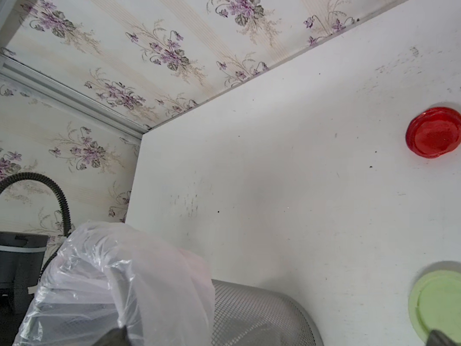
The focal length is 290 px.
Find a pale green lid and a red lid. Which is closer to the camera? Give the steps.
Pale green lid: at (450, 304), depth ≈ 30.7 cm
Red lid: at (436, 127), depth ≈ 36.7 cm
Compare the depths: 30.7 < 36.7
Closer: pale green lid
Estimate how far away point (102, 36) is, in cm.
60.3
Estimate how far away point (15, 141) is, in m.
0.67
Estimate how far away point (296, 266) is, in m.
0.43
